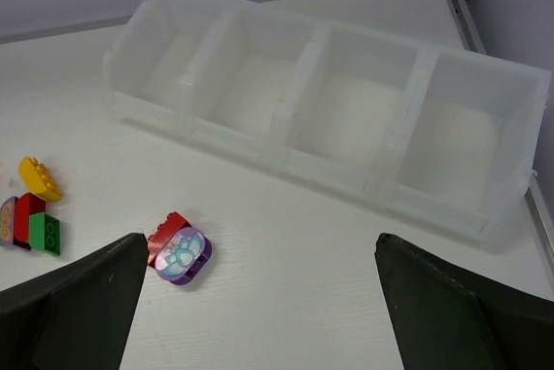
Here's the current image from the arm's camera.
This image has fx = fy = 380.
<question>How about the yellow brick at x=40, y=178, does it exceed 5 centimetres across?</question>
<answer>no</answer>
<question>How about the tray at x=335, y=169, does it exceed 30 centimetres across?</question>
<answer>no</answer>
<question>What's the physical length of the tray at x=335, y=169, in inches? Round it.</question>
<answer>approx. 19 inches</answer>
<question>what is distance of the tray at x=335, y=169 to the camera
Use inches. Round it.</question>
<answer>approx. 16 inches</answer>
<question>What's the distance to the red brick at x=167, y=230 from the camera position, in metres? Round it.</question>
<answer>approx. 0.42 metres</answer>
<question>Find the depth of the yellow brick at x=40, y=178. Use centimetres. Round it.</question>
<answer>approx. 46 centimetres</answer>
